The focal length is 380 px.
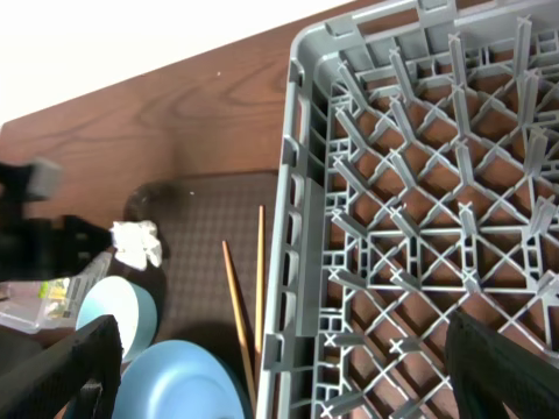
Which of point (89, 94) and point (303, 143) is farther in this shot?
point (89, 94)

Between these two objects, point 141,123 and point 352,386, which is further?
point 141,123

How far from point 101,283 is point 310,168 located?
32.8 cm

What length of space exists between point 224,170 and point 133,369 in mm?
278

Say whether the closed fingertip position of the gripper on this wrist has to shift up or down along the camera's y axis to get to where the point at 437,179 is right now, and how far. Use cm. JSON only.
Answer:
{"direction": "up", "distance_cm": 6.5}

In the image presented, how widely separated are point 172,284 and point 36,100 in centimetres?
62.9

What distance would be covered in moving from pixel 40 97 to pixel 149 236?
529 millimetres

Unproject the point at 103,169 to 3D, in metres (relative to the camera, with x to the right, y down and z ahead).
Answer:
(-0.319, -0.073, 0.689)

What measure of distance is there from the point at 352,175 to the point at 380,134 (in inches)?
3.16

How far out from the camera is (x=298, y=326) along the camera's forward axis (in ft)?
1.191

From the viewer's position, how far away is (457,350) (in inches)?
3.58

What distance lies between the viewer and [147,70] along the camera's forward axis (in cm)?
71.3

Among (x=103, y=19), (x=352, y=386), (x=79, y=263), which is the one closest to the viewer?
(x=352, y=386)

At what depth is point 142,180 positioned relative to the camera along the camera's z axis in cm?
62.2

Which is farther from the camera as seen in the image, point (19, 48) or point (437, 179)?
point (19, 48)

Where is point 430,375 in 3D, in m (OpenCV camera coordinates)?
(0.137, 0.150, 0.338)

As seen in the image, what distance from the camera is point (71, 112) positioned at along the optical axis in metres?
0.806

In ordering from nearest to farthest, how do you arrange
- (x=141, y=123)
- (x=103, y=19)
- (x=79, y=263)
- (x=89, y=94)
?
(x=79, y=263) → (x=103, y=19) → (x=141, y=123) → (x=89, y=94)

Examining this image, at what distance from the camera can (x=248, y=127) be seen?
542 millimetres

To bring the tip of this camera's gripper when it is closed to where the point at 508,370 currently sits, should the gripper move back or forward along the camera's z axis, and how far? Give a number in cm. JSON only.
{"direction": "back", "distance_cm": 2.4}

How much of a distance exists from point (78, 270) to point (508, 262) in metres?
0.423

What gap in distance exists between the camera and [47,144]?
819 millimetres

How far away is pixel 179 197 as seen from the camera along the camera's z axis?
0.563 m

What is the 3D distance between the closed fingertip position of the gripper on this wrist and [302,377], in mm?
302

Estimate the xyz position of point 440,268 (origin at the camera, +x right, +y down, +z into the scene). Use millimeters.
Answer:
(153, 56, 354)

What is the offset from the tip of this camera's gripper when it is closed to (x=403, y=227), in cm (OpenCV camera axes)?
(11.2, -1.8, 24.8)

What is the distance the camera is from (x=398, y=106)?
34.5 cm
